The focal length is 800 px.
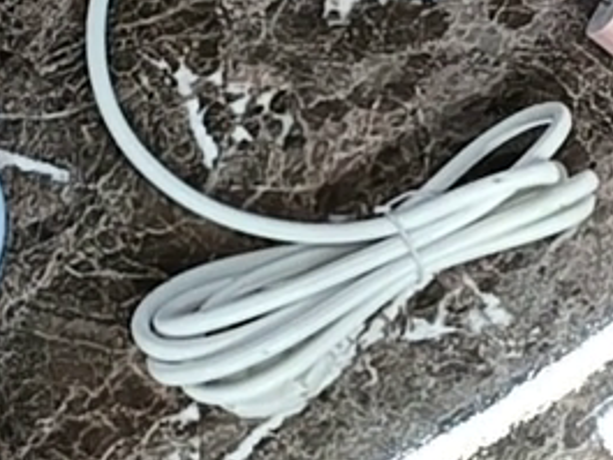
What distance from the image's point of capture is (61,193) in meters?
0.29

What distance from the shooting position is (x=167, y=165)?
0.963ft

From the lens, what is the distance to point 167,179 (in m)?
0.28

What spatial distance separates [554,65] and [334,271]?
0.417 feet

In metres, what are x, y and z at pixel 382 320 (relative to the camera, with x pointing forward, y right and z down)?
(0.306, 0.029, 0.035)

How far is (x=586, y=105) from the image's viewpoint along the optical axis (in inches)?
12.23

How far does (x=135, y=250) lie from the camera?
0.29m

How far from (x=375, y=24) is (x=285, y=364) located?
0.13 m

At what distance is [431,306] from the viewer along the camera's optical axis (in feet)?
1.01

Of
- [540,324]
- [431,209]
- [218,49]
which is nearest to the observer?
[431,209]

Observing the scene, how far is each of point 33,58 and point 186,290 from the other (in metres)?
0.11

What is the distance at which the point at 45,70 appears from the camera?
11.27 inches

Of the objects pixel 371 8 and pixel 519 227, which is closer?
pixel 519 227

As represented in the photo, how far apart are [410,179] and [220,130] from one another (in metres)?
0.07

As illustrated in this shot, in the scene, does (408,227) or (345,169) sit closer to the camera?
(408,227)

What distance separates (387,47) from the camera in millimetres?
300

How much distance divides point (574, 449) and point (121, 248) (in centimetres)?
20.4

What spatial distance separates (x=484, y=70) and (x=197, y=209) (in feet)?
0.41

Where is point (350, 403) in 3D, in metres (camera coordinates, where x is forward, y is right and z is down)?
(0.306, 0.017, 0.068)

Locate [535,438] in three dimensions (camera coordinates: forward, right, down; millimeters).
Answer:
(316, 95, 88)

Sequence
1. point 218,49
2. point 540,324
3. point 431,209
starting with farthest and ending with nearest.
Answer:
point 540,324
point 218,49
point 431,209

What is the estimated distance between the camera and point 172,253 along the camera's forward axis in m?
0.30
